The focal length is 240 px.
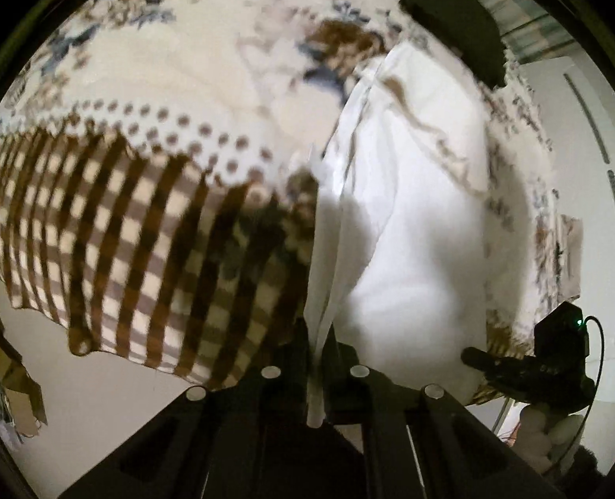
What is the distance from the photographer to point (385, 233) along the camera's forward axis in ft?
0.623

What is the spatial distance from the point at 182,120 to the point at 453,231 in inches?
11.18

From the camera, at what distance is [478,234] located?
0.249 metres

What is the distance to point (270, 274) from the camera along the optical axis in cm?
17.1

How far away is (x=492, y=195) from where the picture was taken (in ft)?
0.951

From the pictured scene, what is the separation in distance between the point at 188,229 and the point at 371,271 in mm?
141

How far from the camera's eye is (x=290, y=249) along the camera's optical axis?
0.176 metres

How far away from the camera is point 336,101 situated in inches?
7.80

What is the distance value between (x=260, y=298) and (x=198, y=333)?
5.5cm

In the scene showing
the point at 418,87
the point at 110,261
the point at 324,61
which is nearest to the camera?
the point at 110,261

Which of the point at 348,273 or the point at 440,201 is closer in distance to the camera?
the point at 348,273

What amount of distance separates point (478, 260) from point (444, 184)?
10.9 cm

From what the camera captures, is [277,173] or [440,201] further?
[440,201]

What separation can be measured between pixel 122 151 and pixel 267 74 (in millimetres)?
144

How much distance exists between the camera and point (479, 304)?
9.83 inches

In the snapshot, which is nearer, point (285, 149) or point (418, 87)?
point (285, 149)

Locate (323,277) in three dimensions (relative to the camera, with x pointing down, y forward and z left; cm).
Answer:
(1.7, 13.9, -0.9)

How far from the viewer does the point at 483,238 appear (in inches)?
10.15

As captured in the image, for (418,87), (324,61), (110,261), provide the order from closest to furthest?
(110,261)
(324,61)
(418,87)

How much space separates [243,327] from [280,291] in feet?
0.127

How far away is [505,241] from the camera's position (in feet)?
0.944

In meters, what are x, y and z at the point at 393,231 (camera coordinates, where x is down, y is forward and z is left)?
(-0.016, 0.194, -0.073)

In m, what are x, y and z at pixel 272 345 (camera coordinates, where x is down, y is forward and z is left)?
(0.071, 0.168, 0.027)
